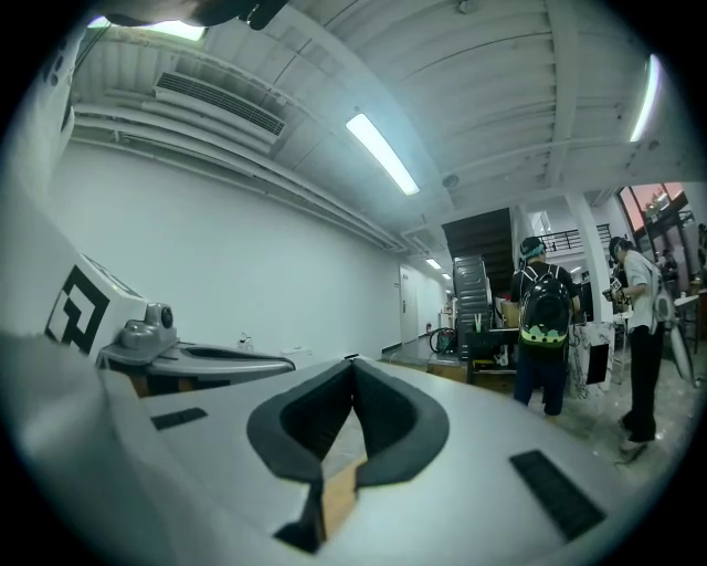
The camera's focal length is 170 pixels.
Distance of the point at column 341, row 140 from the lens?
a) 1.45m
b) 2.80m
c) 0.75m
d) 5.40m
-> a) 1.45m
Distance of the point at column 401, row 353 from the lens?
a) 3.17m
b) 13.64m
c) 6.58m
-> a) 3.17m
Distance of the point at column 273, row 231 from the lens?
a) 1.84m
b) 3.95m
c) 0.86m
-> a) 1.84m
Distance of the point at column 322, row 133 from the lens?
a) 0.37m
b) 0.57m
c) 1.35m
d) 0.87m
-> c) 1.35m
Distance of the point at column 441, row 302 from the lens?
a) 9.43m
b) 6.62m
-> b) 6.62m
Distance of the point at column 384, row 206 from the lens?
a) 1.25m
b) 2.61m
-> b) 2.61m
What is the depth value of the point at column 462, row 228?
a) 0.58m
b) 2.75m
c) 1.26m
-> b) 2.75m
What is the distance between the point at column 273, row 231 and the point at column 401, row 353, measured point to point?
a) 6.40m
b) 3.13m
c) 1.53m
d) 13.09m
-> b) 3.13m
